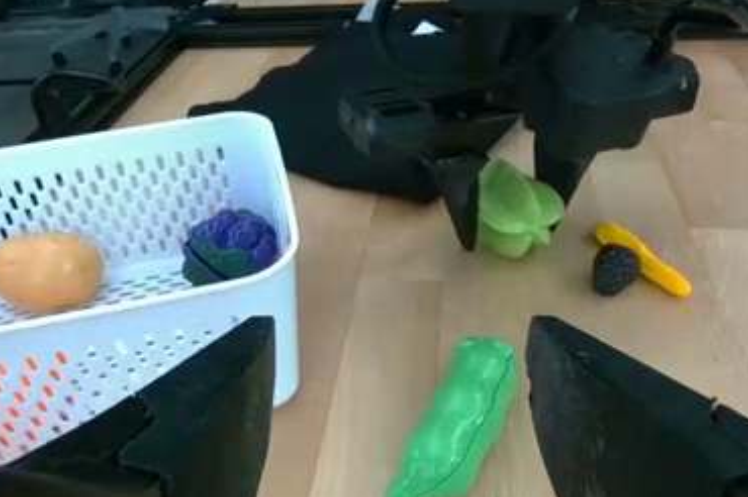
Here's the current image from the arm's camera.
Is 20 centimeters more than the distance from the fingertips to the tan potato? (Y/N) N
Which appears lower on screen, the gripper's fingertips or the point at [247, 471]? the point at [247, 471]
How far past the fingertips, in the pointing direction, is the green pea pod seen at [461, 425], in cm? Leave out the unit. 11.3
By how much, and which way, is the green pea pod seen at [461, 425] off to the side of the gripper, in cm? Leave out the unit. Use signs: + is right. 3.5
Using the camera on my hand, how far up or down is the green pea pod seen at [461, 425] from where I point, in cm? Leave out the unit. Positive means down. 10.0
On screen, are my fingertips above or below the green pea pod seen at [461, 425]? above
